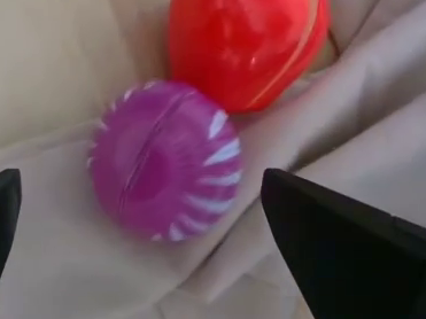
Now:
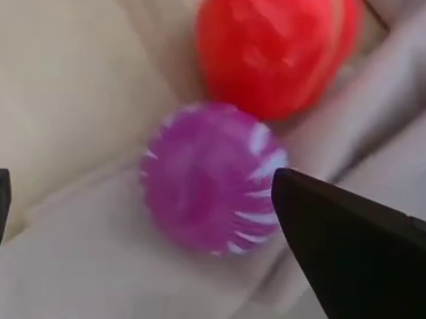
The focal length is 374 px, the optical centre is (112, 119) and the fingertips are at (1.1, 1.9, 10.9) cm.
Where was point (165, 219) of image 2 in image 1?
[109, 196]
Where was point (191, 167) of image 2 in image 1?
[144, 145]
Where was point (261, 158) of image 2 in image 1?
[217, 146]
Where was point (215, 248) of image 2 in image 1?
[156, 232]
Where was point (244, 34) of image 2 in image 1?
[219, 19]
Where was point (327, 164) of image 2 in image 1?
[273, 165]
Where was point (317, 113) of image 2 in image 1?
[269, 116]
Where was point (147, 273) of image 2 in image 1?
[80, 251]
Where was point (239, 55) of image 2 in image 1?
[210, 39]
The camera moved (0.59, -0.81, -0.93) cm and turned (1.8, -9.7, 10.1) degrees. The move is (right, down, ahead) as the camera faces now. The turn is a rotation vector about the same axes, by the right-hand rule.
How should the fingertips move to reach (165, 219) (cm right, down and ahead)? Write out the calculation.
In image 1: (109, 196)
Lens distortion: small
Without the rotation = (109, 196) rotated by (-1.8, 9.7, -10.1) degrees = (188, 203)
Disparity in x = 188 - 165 = 23 px
Pixels from centre = 188 - 112 = 76 px
Depth = (focal length * move right - pixels from centre * move ahead) / disparity = (374 * 0.59 - 76 * (-0.93)) / 23 = (220.66 - (-70.68)) / 23 = 291.34 / 23 = 12.7 cm
Right of the camera = (x - centre x) * depth / focal length = (165 - 112) * 12.7 / 374 = 1.8 cm
Down from the camera = (y - centre y) * depth / focal length = (219 - 119) * 12.7 / 374 = 3.4 cm
Offset = (right, down, depth) - fingertips = (1.8, 3.4, 12.7) - (1.1, 1.9, 10.9) = (0.7, 1.5, 1.8) cm
If I closed now, would that point be between the fingertips? no
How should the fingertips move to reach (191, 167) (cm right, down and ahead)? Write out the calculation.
In image 1: (144, 145)
Lens distortion: small
Without the rotation = (144, 145) rotated by (-1.8, 9.7, -10.1) degrees = (215, 146)
Disparity in x = 215 - 191 = 24 px
Pixels from centre = 215 - 112 = 103 px
Depth = (focal length * move right - pixels from centre * move ahead) / disparity = (374 * 0.59 - 103 * (-0.93)) / 24 = (220.66 - (-95.79)) / 24 = 316.45 / 24 = 13.2 cm
Right of the camera = (x - centre x) * depth / focal length = (191 - 112) * 13.2 / 374 = 2.8 cm
Down from the camera = (y - centre y) * depth / focal length = (167 - 119) * 13.2 / 374 = 1.7 cm
Offset = (right, down, depth) - fingertips = (2.8, 1.7, 13.2) - (1.1, 1.9, 10.9) = (1.7, -0.2, 2.3) cm
If I closed now, would that point be between the fingertips? no
